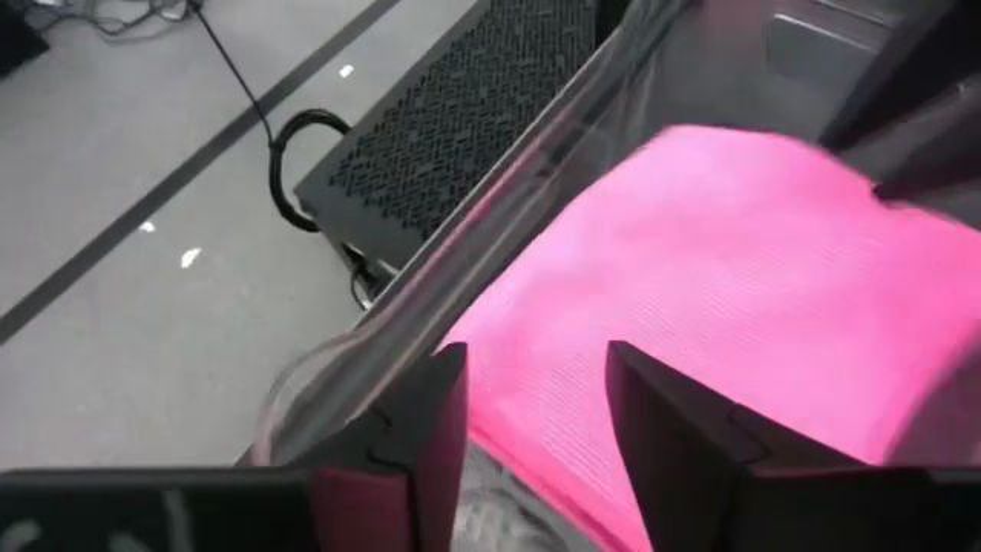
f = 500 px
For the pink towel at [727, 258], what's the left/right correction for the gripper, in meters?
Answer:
0.075m to the right.
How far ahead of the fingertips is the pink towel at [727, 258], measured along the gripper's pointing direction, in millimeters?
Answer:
78mm.
